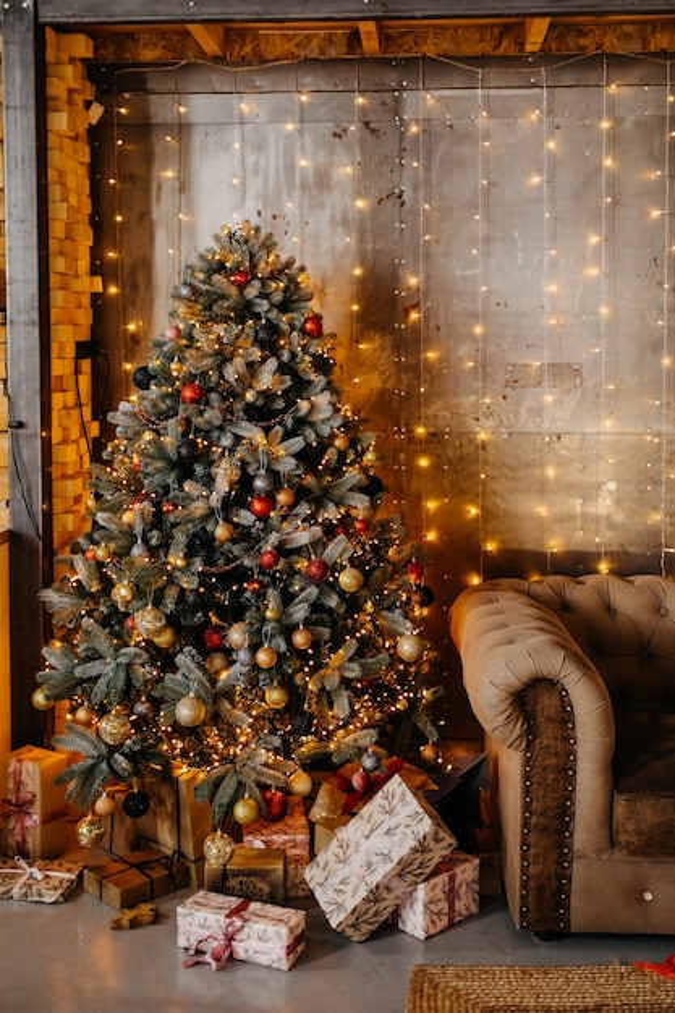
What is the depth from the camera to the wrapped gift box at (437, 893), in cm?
312.7
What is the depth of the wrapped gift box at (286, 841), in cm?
341.0
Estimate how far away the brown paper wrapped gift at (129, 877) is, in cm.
333.6
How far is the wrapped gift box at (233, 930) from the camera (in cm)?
297.1
